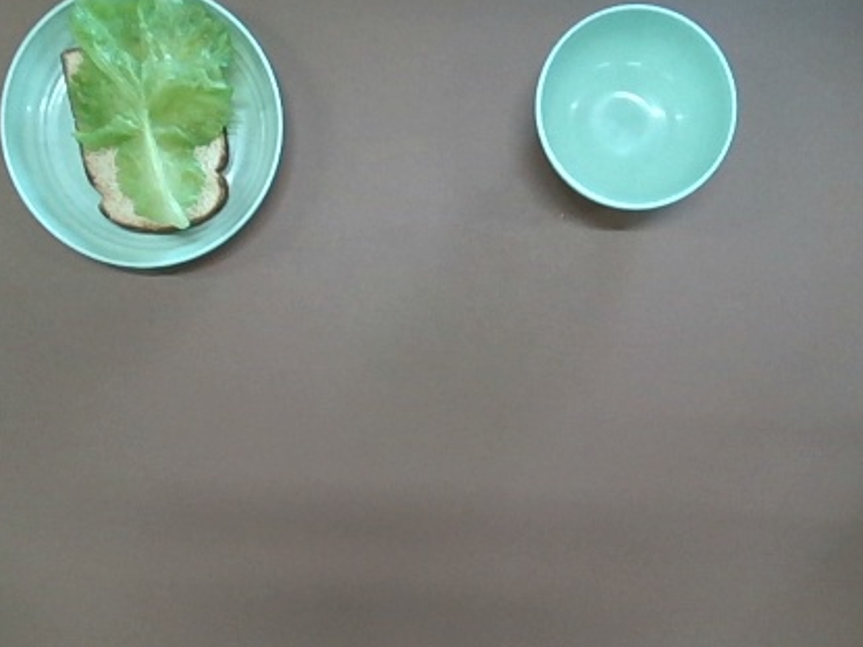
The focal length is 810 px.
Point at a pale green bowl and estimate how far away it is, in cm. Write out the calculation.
Location: (639, 96)
Edges: (635, 5), (635, 209)
Apparent size = 209 − 5 = 204 px
Real size ≈ 13.6 cm
Depth = focal length × real size ÷ apparent size = 810 × 13.6 ÷ 204 = 54.0 cm
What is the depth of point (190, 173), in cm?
56.4
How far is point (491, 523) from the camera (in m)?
0.602
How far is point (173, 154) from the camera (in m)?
0.560
